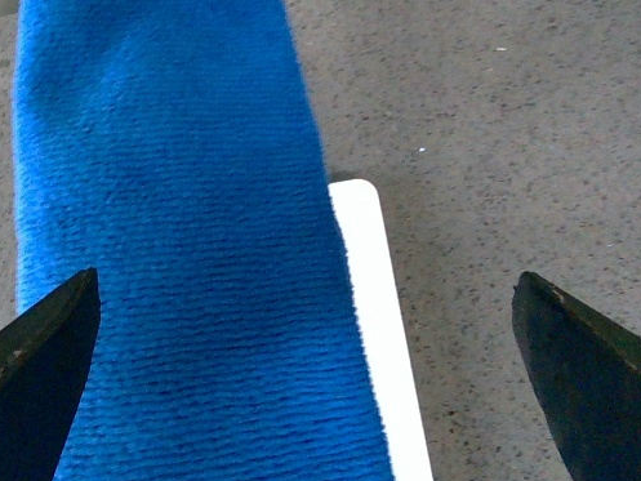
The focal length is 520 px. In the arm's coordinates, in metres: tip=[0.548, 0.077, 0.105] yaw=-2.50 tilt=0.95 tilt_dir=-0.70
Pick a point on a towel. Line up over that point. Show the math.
Towel: pixel (170, 174)
Spot straight below the gripper: (327, 316)
Gap right in the image ≈ -0.038 m
Gap up in the image ≈ 0.036 m
Image right, in the arm's axes = (cos(yaw), sin(yaw)) = (cos(-2.50), sin(-2.50)) = (-0.801, -0.598)
Image up, in the arm's axes = (-sin(yaw), cos(yaw)) = (0.598, -0.801)
Move = gap right × image right + gap up × image up = -0.038 × (-0.801, -0.598) + 0.036 × (0.598, -0.801) = (0.052, -0.006) m
Goal = tip + move = (0.548, 0.077) + (0.052, -0.006) = (0.600, 0.071) m
Distance to move = √(0.052² + (-0.006)²) = 0.052 m
Lined up to begin with (within 0.02 m)? 0.052 ≥ 0.02, so no
